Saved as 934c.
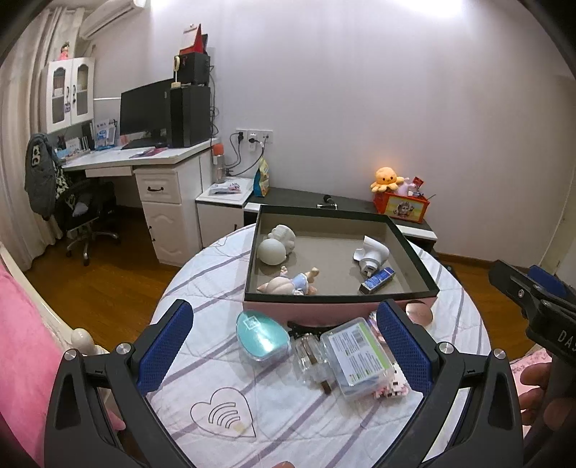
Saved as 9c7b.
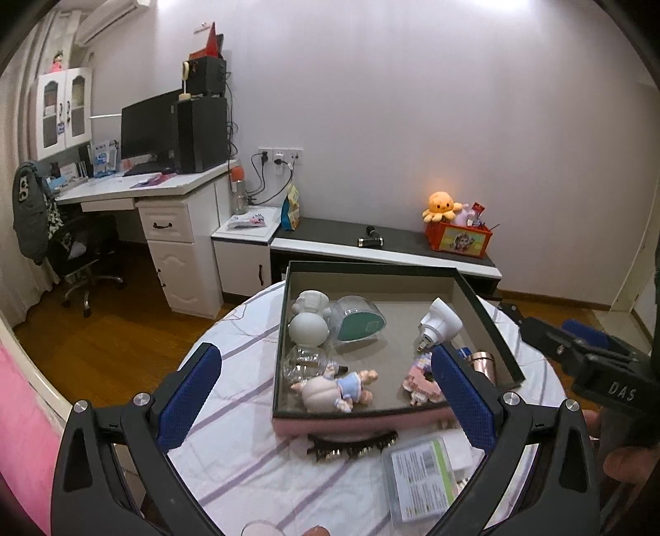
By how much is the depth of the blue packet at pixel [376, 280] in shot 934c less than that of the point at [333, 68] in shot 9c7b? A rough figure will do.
62 centimeters
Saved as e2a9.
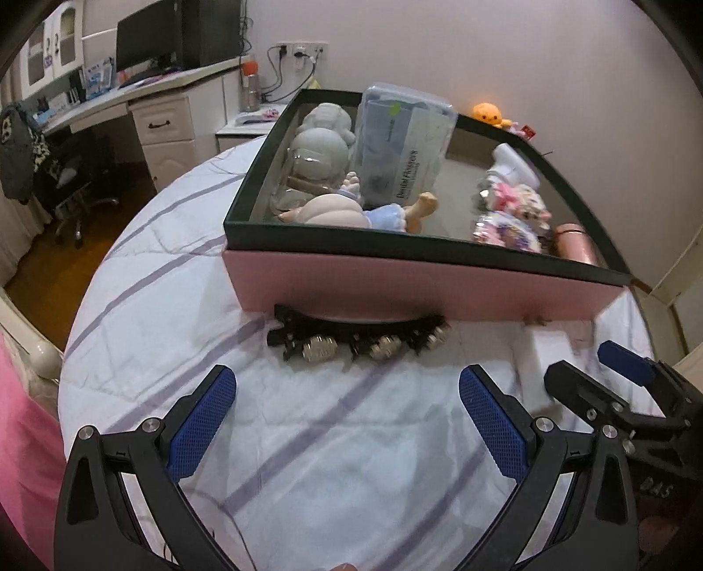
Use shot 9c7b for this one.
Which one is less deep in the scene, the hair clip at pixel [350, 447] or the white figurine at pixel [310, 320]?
The hair clip
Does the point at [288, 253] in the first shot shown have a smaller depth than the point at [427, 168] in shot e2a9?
No
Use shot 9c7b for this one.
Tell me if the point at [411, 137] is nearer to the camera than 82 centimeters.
No
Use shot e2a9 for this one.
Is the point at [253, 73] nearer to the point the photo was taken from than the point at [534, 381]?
No
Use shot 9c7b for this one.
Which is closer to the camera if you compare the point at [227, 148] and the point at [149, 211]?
The point at [149, 211]
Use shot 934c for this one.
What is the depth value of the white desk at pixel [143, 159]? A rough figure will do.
94 centimeters
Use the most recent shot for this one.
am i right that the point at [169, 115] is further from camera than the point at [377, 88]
Yes
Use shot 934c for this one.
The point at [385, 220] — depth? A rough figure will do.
45 centimeters
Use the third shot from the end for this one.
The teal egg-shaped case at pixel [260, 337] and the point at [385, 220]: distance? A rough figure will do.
36 centimeters
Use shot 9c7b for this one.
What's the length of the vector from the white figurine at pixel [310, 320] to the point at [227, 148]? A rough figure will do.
123 centimeters
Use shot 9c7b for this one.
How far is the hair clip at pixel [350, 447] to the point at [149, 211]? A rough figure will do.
114 centimeters
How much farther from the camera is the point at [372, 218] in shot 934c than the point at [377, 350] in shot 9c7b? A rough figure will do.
14 centimeters
